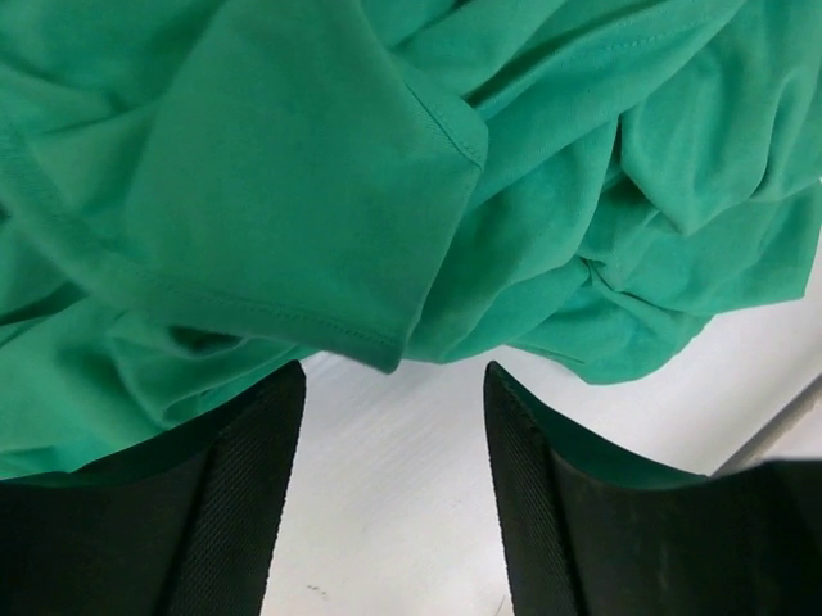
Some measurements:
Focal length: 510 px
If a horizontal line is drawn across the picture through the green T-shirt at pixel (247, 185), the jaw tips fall below it.
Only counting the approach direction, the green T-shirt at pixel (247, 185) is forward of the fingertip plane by 0.8 cm.
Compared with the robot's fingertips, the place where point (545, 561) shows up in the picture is lower.
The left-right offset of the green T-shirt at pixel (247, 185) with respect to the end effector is 2.9 cm left.
